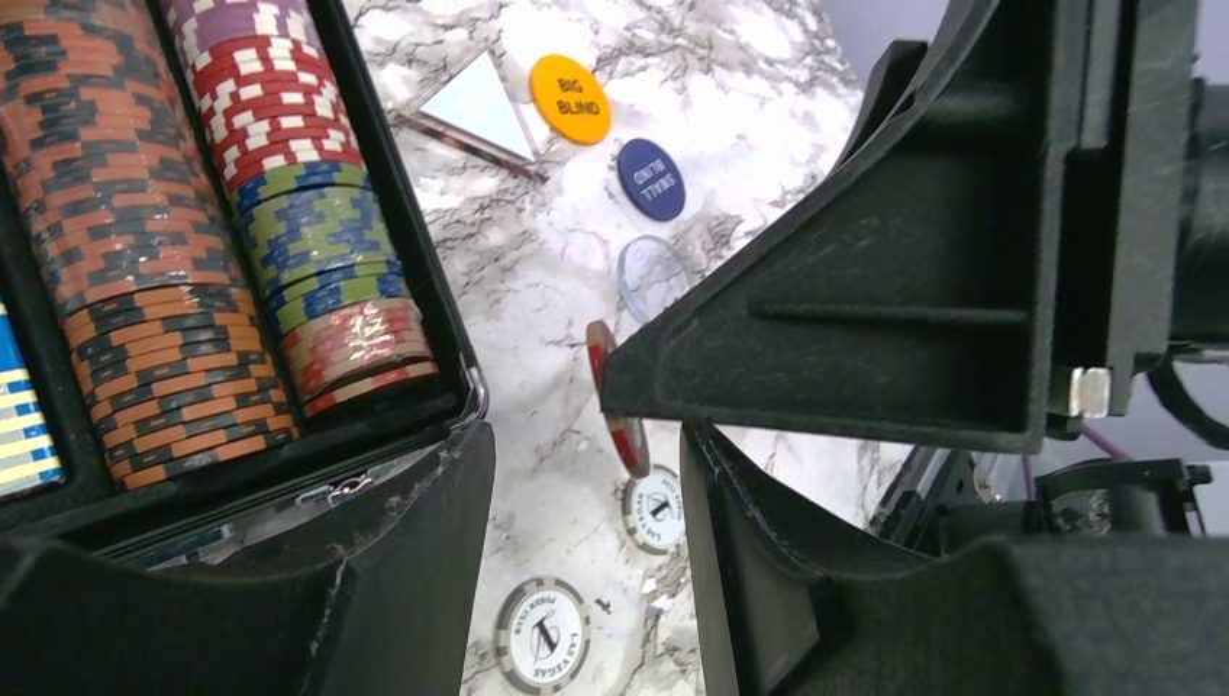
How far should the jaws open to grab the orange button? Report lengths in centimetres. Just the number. 4.9
